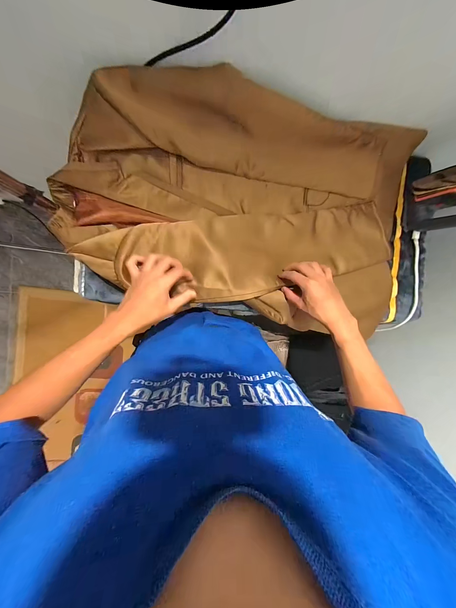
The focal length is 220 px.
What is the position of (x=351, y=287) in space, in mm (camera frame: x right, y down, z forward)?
(280, -37, 499)

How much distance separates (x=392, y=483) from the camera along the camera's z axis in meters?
0.196

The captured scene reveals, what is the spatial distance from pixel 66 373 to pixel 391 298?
671mm

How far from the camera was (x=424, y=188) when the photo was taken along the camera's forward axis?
50.1cm

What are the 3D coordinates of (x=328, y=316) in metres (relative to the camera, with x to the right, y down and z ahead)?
(0.173, 0.022, 0.379)

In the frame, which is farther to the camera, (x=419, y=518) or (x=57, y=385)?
(x=57, y=385)

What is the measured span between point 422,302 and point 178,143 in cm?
65.8

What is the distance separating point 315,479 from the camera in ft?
0.568

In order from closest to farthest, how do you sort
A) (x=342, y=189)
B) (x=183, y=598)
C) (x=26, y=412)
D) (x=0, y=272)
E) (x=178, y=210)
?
1. (x=183, y=598)
2. (x=26, y=412)
3. (x=178, y=210)
4. (x=342, y=189)
5. (x=0, y=272)

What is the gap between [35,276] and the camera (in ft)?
4.125

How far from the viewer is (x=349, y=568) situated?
131mm

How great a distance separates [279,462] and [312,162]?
21.24 inches

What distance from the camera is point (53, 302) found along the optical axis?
1.245 meters

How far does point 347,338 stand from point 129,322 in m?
0.357

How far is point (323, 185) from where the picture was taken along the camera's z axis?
486mm

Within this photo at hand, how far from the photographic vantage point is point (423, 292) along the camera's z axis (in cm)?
54.6

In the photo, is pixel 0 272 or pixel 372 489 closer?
pixel 372 489

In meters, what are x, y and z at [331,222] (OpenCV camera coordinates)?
(0.225, -0.178, 0.482)

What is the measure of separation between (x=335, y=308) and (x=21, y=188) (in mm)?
529

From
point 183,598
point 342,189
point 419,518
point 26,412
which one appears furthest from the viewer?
point 342,189

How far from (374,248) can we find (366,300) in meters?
0.117

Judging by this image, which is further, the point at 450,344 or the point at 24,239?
the point at 24,239

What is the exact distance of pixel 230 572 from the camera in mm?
125
